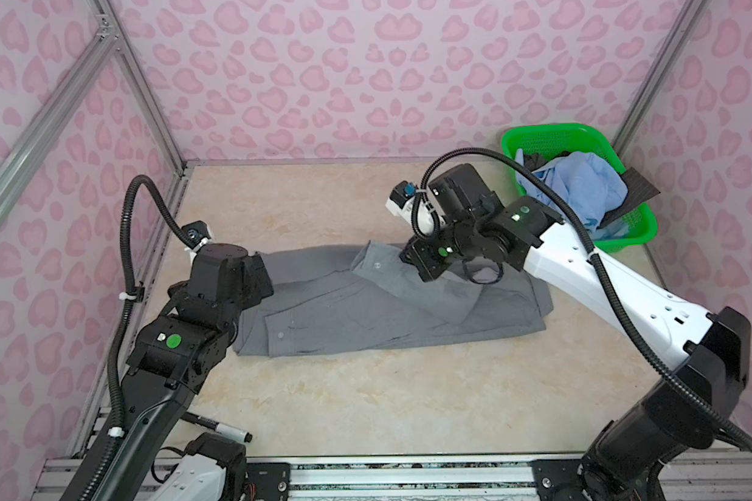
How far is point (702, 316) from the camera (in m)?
0.451
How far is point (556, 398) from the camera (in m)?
0.845
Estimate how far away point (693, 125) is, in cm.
97.5
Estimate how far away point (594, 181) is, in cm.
97.3
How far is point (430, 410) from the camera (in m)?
0.830
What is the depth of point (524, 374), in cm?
87.4
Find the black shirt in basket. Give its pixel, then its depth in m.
(639, 190), 1.009 m
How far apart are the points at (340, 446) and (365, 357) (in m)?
0.157
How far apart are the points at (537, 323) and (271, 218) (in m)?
0.645
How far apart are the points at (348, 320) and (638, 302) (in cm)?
58.7
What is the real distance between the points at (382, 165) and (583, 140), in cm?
52.5
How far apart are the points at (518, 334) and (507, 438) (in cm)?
19.4
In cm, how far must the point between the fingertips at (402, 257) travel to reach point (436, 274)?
10.9
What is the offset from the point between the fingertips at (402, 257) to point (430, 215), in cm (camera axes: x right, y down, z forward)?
3.6, -7.5, -9.6
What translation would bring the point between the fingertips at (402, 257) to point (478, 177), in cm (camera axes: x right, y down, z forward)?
8.9, -12.8, -17.4
